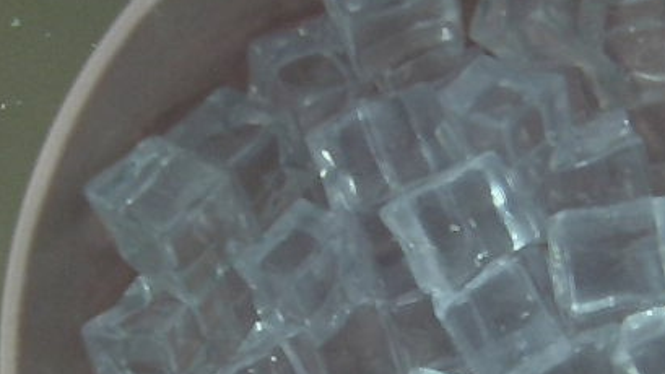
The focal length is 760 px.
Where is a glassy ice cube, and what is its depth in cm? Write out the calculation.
Position in the image: (615, 265)
Edge pixels: (608, 205), (625, 314)
Apparent size = √((625 - 608)² + (314 - 205)²) = 110 px
Actual size ≈ 2.4 cm
Distance = focal length × actual size / apparent size = 760 × 2.4 / 110 = 16.6 cm
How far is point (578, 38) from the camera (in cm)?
16.0
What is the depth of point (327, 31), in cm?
15.4
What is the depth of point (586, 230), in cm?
16.1
